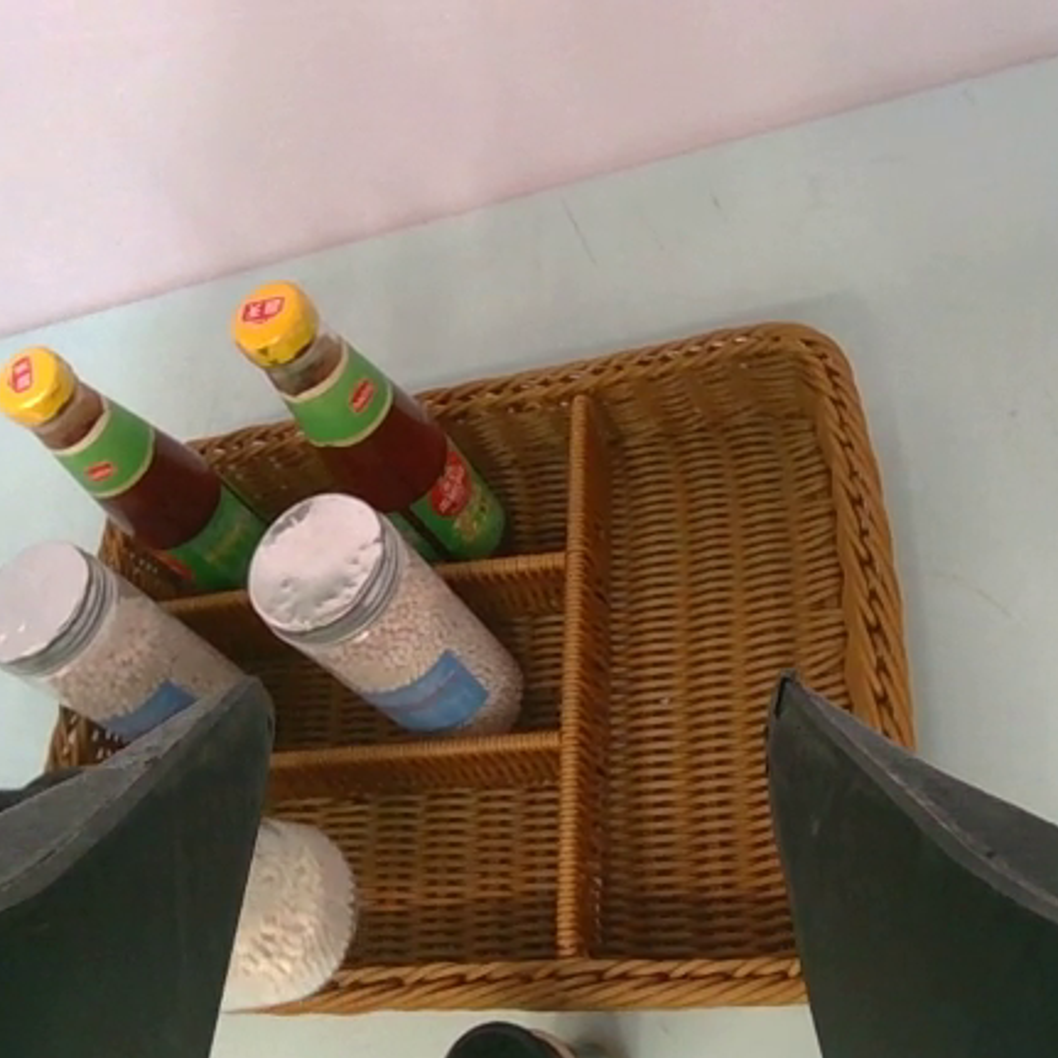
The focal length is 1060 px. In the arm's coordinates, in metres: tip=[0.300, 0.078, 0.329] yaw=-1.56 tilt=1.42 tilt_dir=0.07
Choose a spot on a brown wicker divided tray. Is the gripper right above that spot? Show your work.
Brown wicker divided tray: at (612, 595)
Spot straight below the gripper: (818, 1009)
Error right in the image ≈ -0.071 m
Error up in the image ≈ 0.190 m
Image right, in the arm's axes = (cos(yaw), sin(yaw)) = (cos(-1.56), sin(-1.56)) = (0.011, -1.000)
Image up, in the arm's axes = (-sin(yaw), cos(yaw)) = (1.000, 0.011)
Move = error right * image right + error up * image up = -0.071 * (0.011, -1.000) + 0.190 * (1.000, 0.011) = (0.189, 0.073) m
Goal = tip + move = (0.300, 0.078) + (0.189, 0.073) = (0.489, 0.151) m
Distance to move = sqrt(0.189^2 + 0.073^2) = 0.203 m
Lined up (within 0.02 m)? 0.203 >= 0.02, so no
